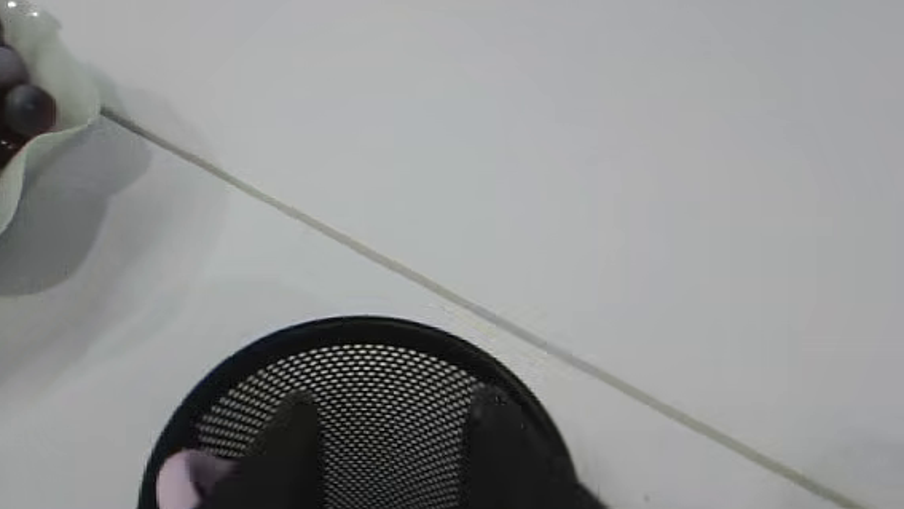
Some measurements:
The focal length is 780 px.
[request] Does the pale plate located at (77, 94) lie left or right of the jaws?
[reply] The pale plate located at (77, 94)? left.
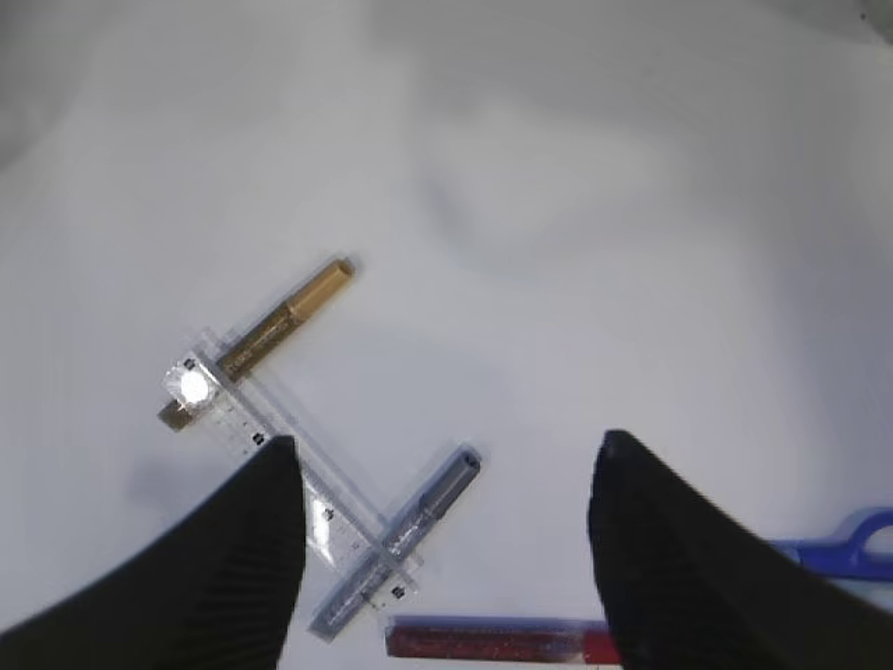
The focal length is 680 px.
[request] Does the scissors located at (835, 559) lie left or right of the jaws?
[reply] The scissors located at (835, 559)? right.
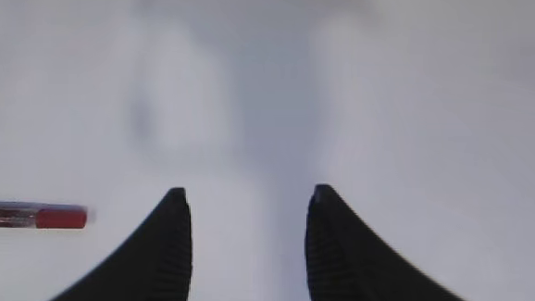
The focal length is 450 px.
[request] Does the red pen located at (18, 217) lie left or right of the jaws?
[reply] The red pen located at (18, 217)? left.
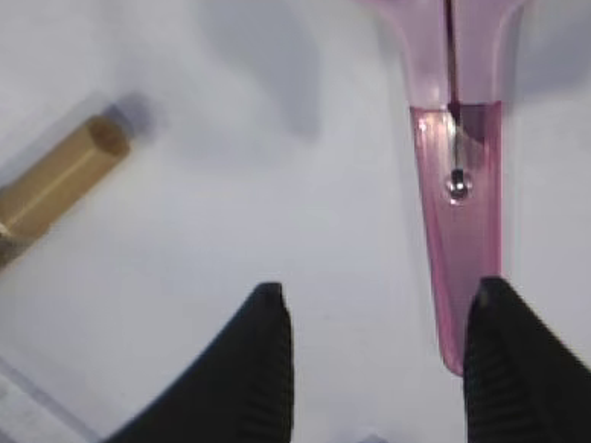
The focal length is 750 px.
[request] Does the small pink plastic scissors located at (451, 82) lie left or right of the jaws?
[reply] The small pink plastic scissors located at (451, 82)? right.
